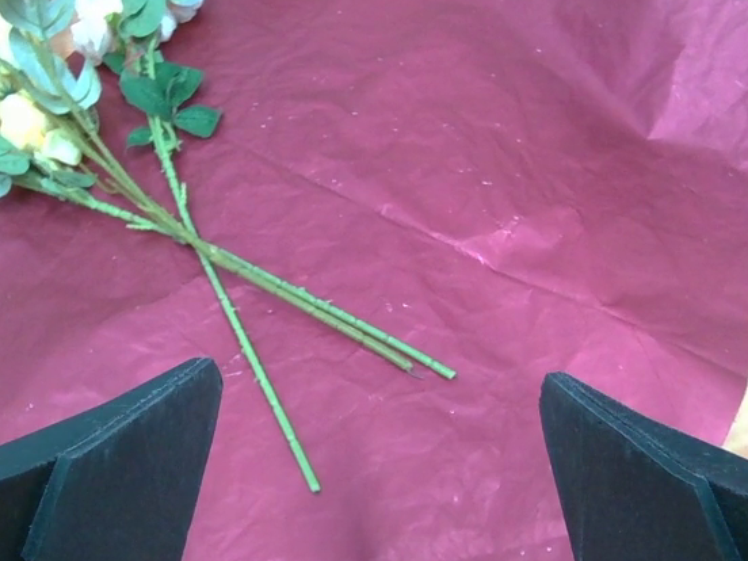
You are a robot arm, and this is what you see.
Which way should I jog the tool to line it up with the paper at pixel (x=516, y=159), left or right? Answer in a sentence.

Horizontally, the paper at pixel (x=516, y=159) is offset from the gripper to the right.

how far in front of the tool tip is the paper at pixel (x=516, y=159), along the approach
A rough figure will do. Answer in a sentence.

Along where the gripper points, the separation between its tips and the paper at pixel (x=516, y=159) is 0.26 meters.

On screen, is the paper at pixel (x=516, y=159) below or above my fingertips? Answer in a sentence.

The paper at pixel (x=516, y=159) appears above the fingertips in the frame.

